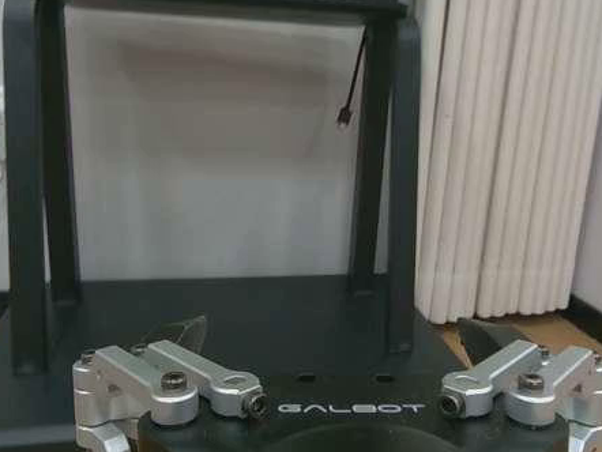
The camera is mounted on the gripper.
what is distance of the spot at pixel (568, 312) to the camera 112.7 cm from the camera.
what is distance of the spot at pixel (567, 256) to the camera 107.4 cm from the camera.
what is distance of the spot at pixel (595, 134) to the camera 103.1 cm from the camera.
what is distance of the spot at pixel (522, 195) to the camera 99.9 cm from the camera.
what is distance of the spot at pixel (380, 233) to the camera 97.4 cm from the camera.
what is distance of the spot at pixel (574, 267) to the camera 108.9 cm from the camera.
